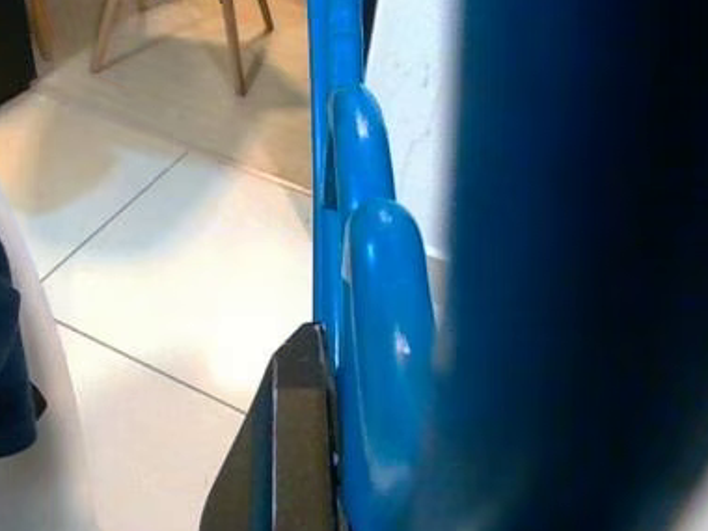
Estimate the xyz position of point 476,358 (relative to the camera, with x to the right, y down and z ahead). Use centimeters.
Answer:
(1.1, 0.8, 6.9)

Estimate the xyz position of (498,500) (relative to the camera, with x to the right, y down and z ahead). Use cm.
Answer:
(1.2, 2.0, 6.6)

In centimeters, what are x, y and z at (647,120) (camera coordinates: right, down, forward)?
(2.7, -1.3, 7.0)

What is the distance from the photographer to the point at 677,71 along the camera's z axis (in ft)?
0.227

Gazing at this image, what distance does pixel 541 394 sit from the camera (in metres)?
0.065

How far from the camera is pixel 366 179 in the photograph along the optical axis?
94mm

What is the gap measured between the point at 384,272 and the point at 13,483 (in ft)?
1.603

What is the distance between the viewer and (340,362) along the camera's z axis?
8.2 cm

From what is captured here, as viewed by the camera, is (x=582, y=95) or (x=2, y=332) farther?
(x=2, y=332)

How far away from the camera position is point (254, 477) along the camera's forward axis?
74mm

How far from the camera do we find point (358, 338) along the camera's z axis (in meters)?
0.077

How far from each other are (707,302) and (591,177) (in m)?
0.015

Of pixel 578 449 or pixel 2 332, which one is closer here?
pixel 578 449

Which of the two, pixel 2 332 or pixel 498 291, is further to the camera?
pixel 2 332

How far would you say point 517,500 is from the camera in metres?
0.066

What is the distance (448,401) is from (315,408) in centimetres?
1.6

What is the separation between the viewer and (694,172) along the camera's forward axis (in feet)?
0.234

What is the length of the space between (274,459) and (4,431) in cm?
32.3

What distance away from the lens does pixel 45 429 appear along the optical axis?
0.485 meters

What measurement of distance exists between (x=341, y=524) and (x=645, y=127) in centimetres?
4.7
